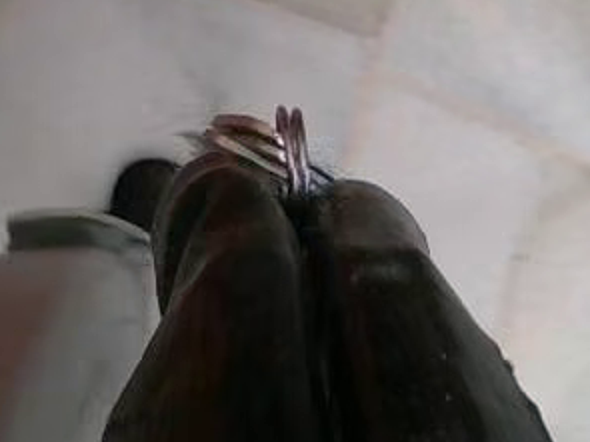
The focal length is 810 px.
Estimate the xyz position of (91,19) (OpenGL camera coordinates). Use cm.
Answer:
(-15.6, 15.5, -60.1)

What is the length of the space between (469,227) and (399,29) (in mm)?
163

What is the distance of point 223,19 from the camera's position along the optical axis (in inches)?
23.82

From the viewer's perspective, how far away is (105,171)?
615 millimetres

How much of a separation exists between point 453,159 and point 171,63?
9.04 inches

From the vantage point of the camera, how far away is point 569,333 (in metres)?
0.647

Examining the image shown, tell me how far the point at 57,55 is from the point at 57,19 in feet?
0.090

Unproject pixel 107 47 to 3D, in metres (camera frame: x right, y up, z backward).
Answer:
(-0.144, 0.133, -0.604)

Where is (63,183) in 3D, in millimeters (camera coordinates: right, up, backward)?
(-179, 30, -615)

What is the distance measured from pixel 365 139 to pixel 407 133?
0.033m

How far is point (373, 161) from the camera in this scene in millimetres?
623

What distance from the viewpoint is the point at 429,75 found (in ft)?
2.025

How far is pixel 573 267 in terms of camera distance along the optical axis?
0.640 m

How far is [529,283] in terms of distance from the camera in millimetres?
641

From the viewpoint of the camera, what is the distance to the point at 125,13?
601mm

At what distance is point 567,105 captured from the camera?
2.049 ft
